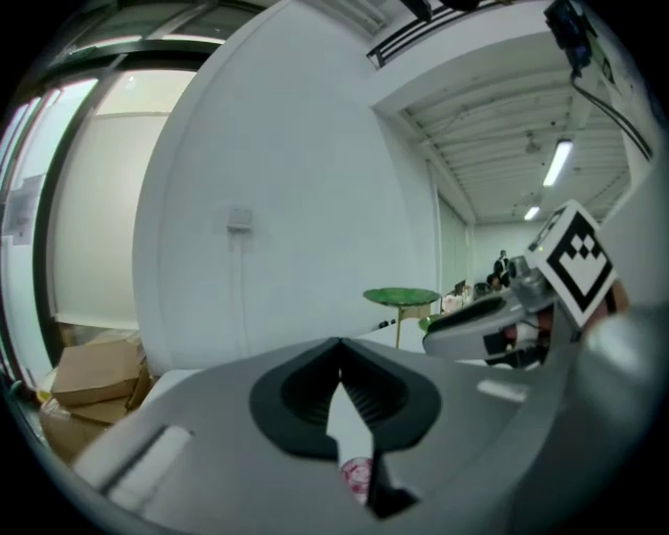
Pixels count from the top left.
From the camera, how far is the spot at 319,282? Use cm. Approximately 71.3 cm.
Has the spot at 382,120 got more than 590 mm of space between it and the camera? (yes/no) Yes.
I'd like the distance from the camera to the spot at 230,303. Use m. Approximately 0.489 m.
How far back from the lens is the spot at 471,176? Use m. Approximately 2.128 m.
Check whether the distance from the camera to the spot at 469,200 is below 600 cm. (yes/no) Yes.
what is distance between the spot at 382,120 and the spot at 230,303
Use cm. Approximately 175.1 cm.
